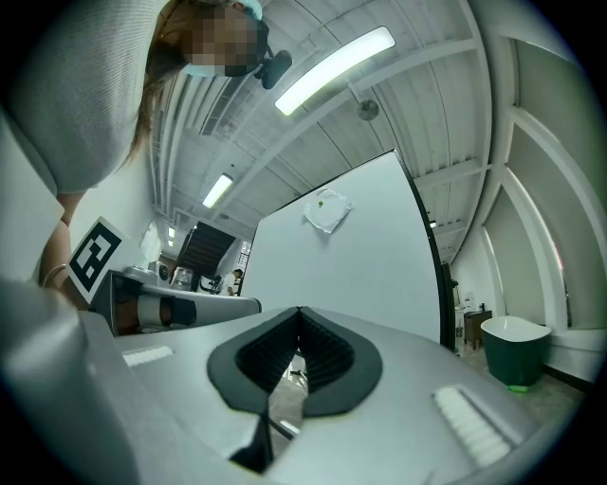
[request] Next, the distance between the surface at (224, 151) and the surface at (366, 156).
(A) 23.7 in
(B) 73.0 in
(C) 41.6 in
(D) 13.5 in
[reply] (B)
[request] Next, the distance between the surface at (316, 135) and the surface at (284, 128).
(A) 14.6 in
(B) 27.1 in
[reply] (A)
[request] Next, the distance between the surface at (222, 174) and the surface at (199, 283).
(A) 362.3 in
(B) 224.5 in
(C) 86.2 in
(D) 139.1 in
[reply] (D)
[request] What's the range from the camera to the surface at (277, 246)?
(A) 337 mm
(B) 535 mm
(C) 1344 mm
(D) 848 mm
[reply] (D)
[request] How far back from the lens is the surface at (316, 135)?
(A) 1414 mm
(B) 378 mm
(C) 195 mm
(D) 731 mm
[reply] (A)
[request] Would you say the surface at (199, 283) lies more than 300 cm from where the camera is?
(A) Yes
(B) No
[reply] (A)
